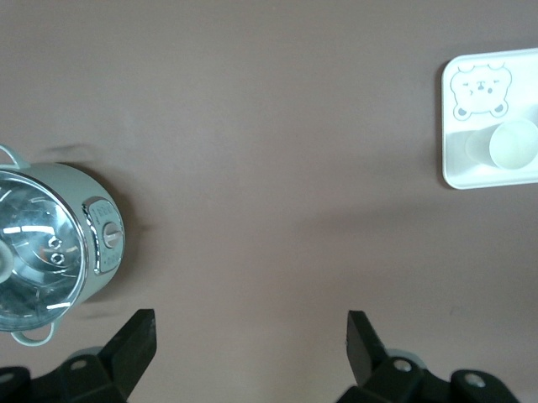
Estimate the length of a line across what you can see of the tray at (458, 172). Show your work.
True size ~ 22.4 cm
Edge pixels: (489, 53), (489, 186)
Size in pixels = 186 - 53 = 133 px
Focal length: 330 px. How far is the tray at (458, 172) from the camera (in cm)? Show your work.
Depth = focal length * true size / size in pixels = 330 * 22.4 / 133 = 55.6 cm
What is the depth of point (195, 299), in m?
0.615
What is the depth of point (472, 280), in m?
0.603
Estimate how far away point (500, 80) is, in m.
0.545
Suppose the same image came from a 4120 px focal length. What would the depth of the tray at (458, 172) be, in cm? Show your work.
Depth = focal length * true size / size in pixels = 4120 * 22.4 / 133 = 693.9 cm
